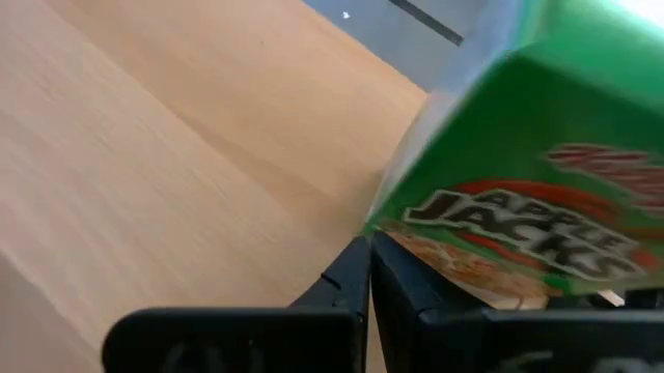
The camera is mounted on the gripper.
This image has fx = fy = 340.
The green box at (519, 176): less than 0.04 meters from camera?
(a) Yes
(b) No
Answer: b
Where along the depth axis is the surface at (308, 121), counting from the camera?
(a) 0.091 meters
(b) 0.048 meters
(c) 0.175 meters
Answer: c
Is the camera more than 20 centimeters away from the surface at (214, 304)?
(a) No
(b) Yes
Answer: a
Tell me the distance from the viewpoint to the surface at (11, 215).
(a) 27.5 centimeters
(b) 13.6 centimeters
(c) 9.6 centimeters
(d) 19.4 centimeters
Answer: b
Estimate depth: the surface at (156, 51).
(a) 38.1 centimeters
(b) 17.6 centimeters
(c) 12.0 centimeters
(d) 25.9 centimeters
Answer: b
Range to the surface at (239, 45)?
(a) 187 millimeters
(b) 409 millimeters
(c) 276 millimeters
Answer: a
